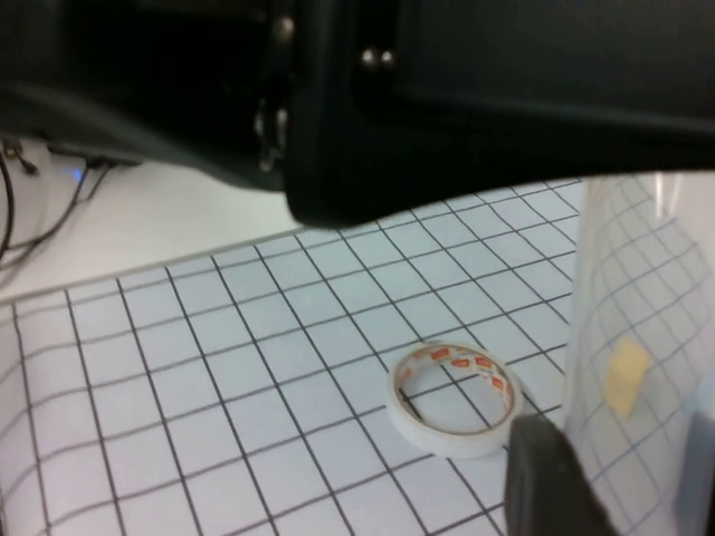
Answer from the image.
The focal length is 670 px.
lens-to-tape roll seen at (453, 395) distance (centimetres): 47.6
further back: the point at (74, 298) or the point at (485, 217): point at (485, 217)
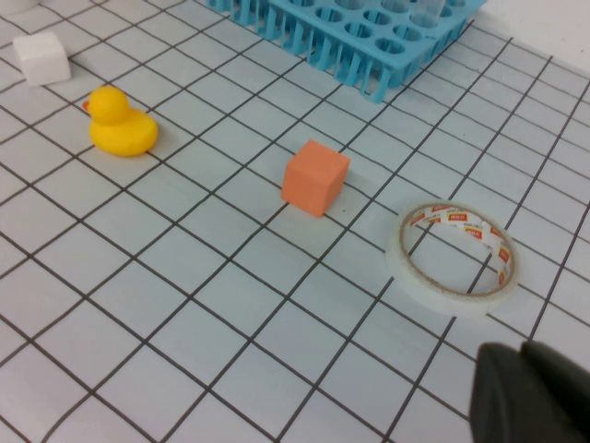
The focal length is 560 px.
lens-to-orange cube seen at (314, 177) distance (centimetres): 39.8
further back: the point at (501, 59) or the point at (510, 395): point at (501, 59)
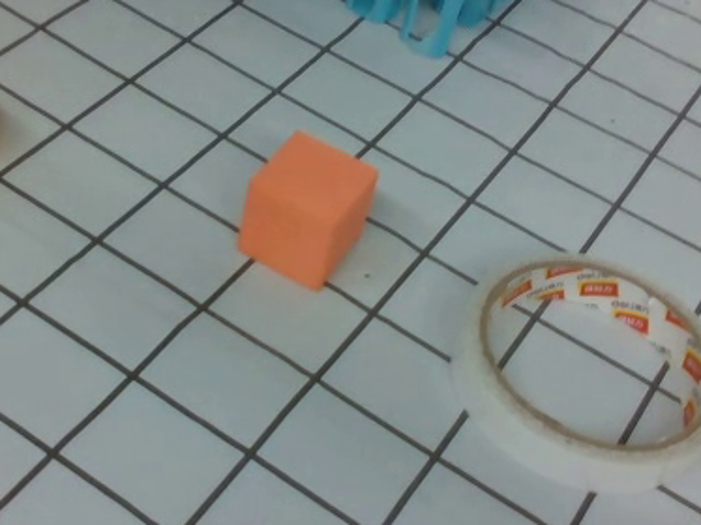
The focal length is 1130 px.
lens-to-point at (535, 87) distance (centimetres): 53.3
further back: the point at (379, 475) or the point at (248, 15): point at (248, 15)
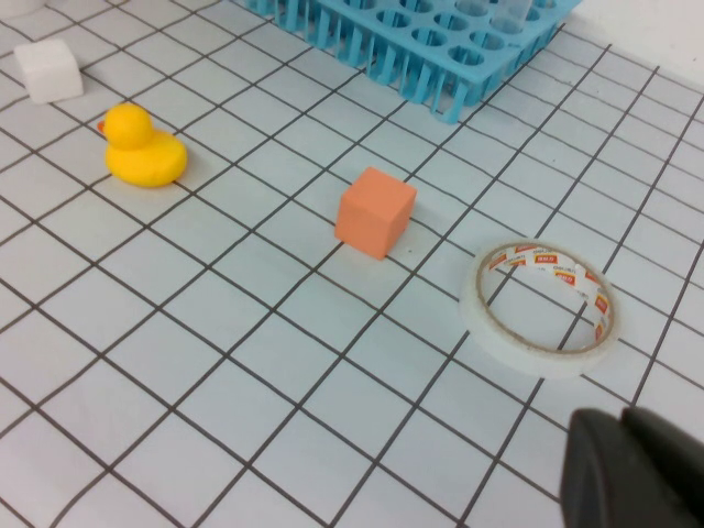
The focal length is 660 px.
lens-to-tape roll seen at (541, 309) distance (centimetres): 41.9
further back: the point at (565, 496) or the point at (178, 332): point at (178, 332)
